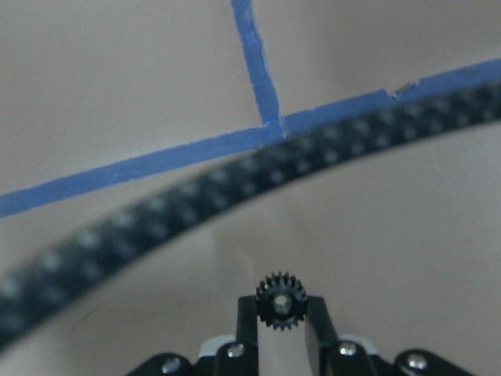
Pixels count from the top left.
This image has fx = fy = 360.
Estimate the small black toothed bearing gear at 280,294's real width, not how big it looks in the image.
2.1 cm
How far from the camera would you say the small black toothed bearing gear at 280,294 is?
14.8 cm
